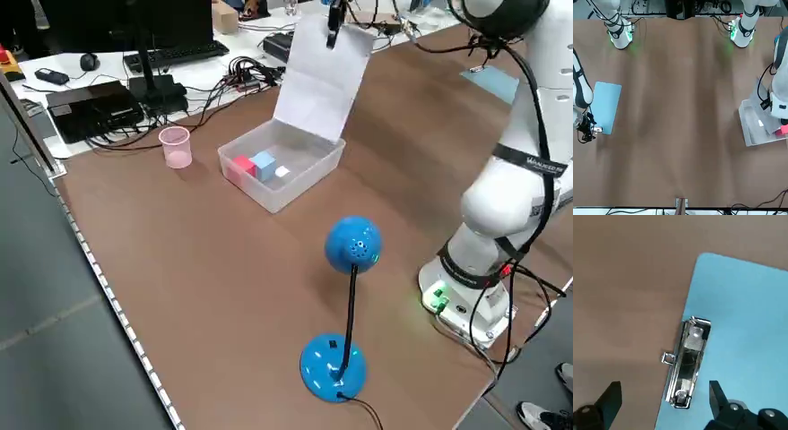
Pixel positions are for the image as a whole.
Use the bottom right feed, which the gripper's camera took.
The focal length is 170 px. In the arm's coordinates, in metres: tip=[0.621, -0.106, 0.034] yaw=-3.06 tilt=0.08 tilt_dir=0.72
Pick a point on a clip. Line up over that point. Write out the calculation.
Clip: pixel (689, 363)
Where the gripper would land: (669, 372)
Offset right in the picture ~ 0.020 m
Offset up in the picture ~ 0.011 m
Picture right, in the arm's axes = (cos(yaw), sin(yaw)) = (cos(-3.06), sin(-3.06)) = (-0.997, -0.082)
Picture up, in the arm's axes = (-sin(yaw), cos(yaw)) = (0.082, -0.997)
Move = offset right * picture right + offset up * picture up = 0.020 * (-0.997, -0.082) + 0.011 * (0.082, -0.997) = (-0.019, -0.013) m
Target = tip + move = (0.621, -0.106) + (-0.019, -0.013) = (0.602, -0.119) m
Distance to move = sqrt((-0.019)**2 + (-0.013)**2) = 0.023 m
Lined up already (within 0.02 m)? 0.023 >= 0.02, so no
